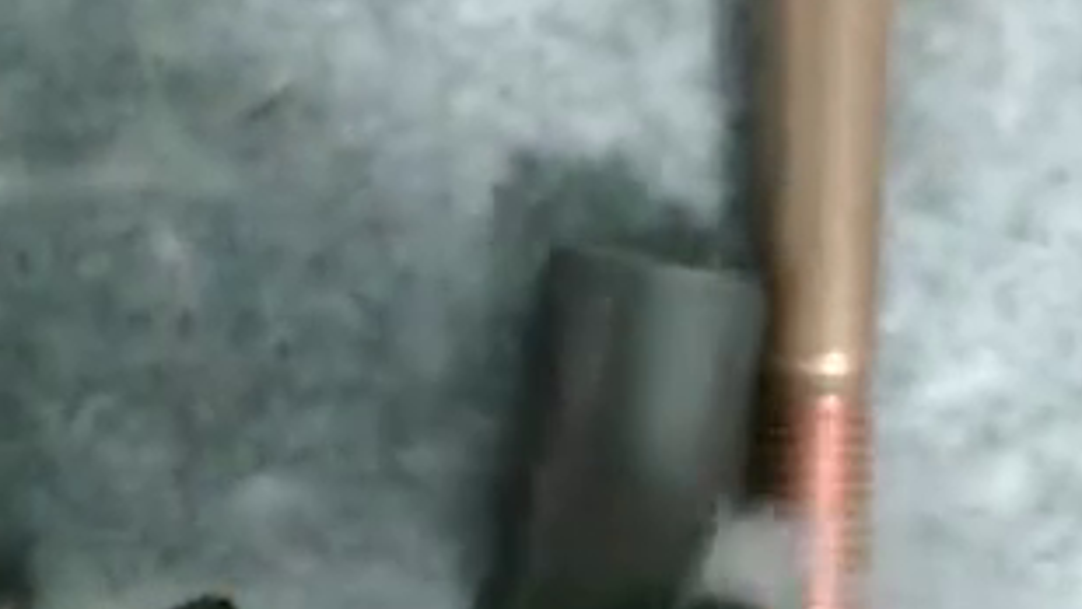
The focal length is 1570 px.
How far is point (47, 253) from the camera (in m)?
0.13
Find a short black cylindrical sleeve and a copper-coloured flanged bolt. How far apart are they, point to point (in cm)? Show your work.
Short black cylindrical sleeve: pixel (625, 463), depth ≈ 11.9 cm
Copper-coloured flanged bolt: pixel (824, 110), depth ≈ 12.3 cm
Difference across the image ≈ 3.2 cm
Depth difference = 12.3 - 11.9 = 0.4 cm
Total distance = √(difference across the image² + depth difference²) = √(3.2² + 0.4²) = 3.2 cm
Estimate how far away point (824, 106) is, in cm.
12.3
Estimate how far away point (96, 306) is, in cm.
13.1
